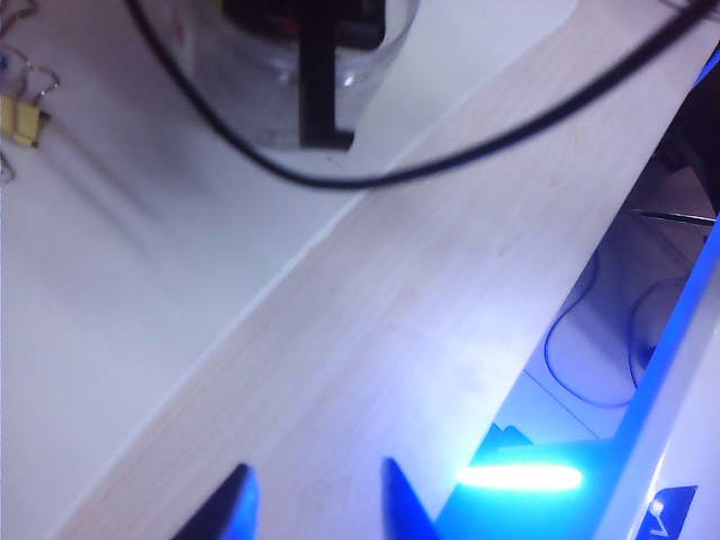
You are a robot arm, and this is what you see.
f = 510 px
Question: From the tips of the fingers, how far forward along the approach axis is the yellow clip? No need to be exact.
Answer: 14 centimeters

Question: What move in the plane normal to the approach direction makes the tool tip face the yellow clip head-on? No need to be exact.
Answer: left 13 centimeters / up 3 centimeters

